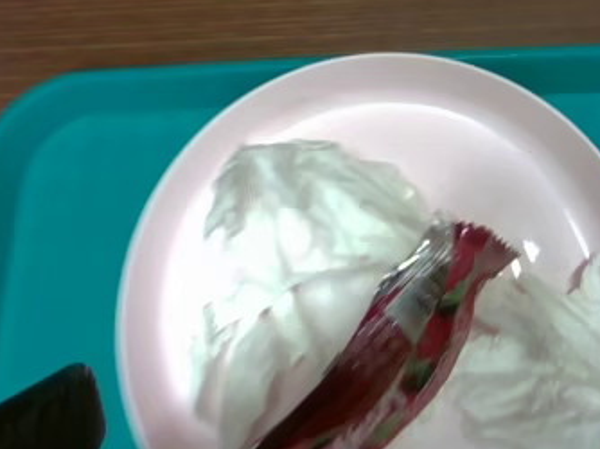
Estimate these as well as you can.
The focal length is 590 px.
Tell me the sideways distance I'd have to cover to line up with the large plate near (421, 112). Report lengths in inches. right by 1.0 inches
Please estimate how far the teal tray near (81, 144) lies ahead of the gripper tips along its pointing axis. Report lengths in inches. 6.5 inches
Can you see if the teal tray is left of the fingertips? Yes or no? yes
